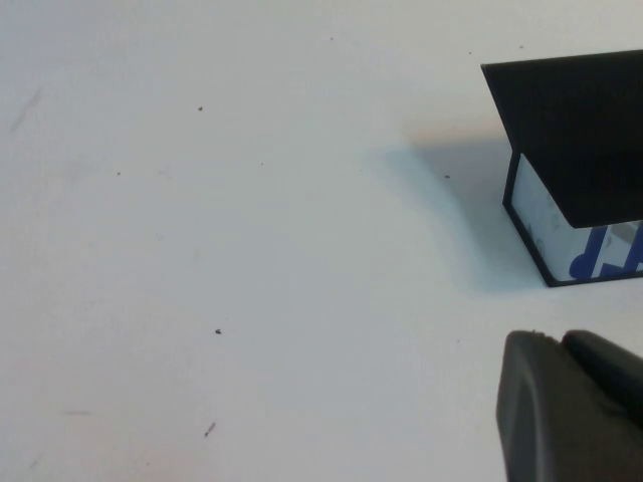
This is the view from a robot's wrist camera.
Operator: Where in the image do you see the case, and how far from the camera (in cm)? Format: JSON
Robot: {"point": [572, 130], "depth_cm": 30.4}
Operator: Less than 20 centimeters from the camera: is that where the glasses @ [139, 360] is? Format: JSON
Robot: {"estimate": null}
